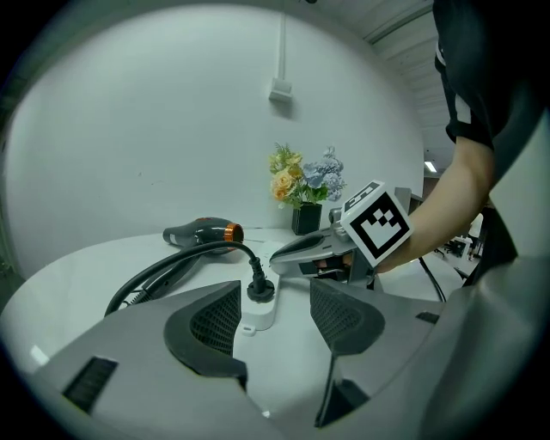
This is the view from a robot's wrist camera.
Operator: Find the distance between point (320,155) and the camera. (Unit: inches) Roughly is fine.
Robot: 22 in
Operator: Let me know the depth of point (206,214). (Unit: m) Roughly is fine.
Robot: 0.46 m
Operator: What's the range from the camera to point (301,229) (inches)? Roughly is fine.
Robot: 19 in
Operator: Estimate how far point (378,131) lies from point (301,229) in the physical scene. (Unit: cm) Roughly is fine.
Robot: 90 cm
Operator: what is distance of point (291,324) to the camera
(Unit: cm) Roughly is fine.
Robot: 14 cm
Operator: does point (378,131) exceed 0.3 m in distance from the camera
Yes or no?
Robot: yes
